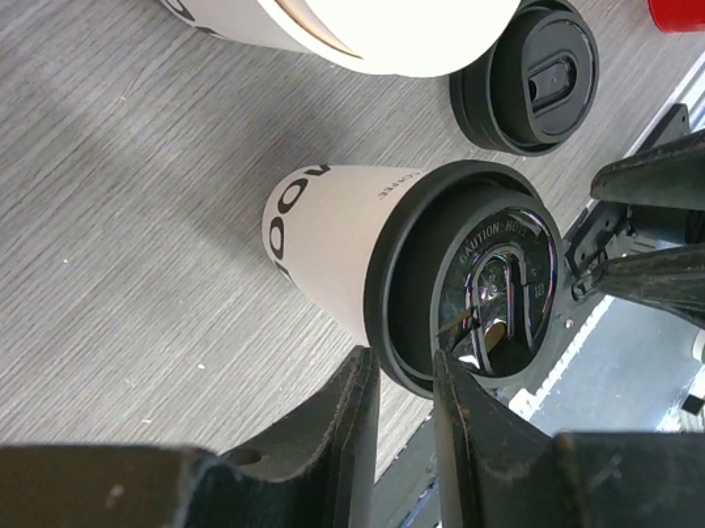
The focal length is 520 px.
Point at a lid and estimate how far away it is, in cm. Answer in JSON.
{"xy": [523, 97], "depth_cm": 27.6}
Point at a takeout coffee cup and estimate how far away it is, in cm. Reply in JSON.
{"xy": [390, 25], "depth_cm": 12.0}
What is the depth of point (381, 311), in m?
0.161
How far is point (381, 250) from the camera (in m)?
0.161
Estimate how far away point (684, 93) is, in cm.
49.5
